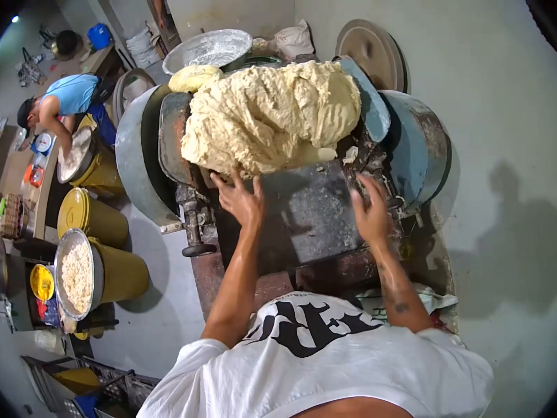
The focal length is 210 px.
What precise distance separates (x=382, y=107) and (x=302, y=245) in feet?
2.414

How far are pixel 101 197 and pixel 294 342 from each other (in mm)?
2152

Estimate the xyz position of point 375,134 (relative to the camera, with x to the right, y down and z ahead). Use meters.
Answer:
(0.270, -0.210, 0.526)

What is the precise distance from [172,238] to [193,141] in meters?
1.190

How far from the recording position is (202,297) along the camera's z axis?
2.070ft

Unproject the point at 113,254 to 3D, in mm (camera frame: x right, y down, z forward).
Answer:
(-1070, 285, 1058)

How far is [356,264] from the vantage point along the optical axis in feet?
2.212

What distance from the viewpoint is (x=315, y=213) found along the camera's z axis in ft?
3.499

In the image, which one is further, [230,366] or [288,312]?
[288,312]

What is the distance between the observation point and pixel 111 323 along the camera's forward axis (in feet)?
4.510

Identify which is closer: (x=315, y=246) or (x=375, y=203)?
(x=375, y=203)

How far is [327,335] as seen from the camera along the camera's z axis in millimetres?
245

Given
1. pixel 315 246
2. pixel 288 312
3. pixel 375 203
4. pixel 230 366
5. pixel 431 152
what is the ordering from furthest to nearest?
pixel 315 246 → pixel 431 152 → pixel 375 203 → pixel 288 312 → pixel 230 366

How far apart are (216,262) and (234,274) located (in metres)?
0.271

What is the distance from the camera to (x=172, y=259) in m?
1.431

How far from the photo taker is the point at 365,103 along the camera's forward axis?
0.550 meters

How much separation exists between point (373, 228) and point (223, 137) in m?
0.369

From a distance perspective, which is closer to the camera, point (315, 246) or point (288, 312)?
point (288, 312)

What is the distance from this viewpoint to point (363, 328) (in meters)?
0.243

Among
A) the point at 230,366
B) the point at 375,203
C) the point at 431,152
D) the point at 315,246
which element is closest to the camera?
the point at 230,366

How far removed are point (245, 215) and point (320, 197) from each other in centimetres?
65.6

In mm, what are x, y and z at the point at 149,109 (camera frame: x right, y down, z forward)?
(-422, -331, 555)

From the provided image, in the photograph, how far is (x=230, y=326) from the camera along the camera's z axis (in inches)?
14.34
